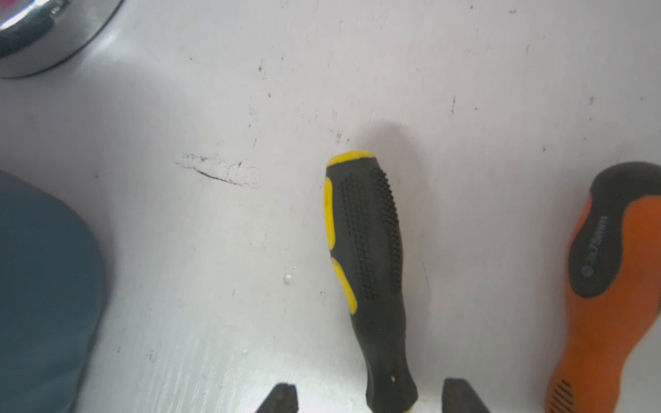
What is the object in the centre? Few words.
A black and yellow screwdriver
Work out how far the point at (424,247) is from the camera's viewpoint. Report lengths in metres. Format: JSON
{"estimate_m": 0.124}
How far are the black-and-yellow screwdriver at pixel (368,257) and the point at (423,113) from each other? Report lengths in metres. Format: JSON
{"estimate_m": 0.060}
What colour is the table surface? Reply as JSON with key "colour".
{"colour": "white"}
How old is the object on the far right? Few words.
Can't tell from the photo
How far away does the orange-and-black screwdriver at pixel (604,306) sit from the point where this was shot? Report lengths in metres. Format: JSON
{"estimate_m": 0.091}
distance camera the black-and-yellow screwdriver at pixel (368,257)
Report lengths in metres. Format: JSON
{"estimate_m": 0.107}
